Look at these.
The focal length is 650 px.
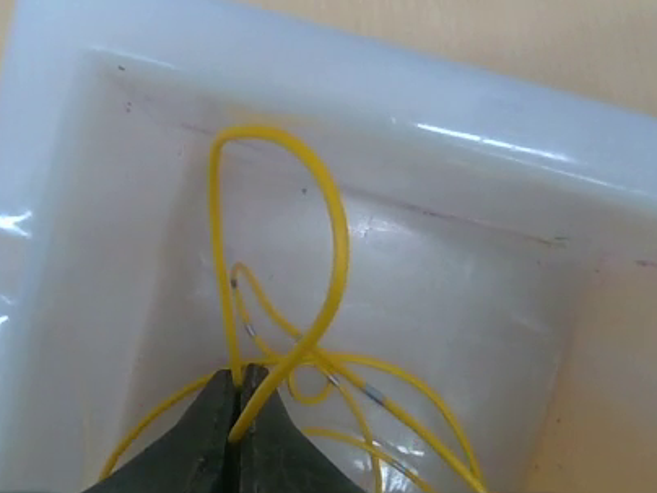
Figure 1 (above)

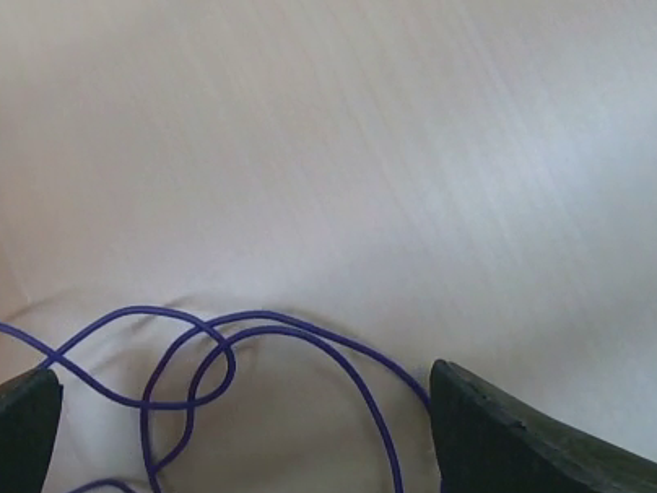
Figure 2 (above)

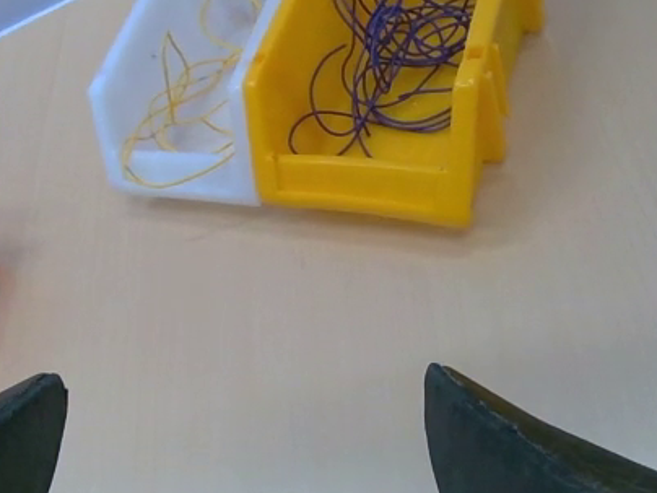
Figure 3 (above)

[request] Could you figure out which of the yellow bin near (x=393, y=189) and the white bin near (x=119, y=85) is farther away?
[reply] the white bin
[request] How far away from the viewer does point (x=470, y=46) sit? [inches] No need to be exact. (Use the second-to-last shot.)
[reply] 6 inches
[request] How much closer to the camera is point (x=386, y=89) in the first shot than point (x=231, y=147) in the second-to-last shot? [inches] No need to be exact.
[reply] 3 inches
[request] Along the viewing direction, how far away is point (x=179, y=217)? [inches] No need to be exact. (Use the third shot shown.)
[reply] 17 inches
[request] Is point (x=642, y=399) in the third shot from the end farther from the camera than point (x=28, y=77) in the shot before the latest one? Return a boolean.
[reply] false
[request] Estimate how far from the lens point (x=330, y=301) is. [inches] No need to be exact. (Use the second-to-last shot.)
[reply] 6 inches
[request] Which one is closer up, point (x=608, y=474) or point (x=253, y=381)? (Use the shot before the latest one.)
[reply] point (x=608, y=474)
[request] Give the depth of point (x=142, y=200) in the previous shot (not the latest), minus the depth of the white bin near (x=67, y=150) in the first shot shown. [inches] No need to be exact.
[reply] 4 inches
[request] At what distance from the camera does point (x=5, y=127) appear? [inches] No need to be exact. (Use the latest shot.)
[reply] 22 inches
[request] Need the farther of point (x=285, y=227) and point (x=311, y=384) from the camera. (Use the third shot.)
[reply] point (x=285, y=227)
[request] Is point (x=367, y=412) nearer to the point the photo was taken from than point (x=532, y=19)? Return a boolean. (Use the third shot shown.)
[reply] true
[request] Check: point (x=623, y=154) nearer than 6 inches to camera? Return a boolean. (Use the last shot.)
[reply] false
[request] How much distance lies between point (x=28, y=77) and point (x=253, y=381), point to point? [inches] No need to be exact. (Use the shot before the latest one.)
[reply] 4 inches
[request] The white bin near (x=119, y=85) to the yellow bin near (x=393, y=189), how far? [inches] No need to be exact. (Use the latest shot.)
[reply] 8 inches
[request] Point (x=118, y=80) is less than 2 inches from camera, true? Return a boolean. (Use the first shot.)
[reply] false
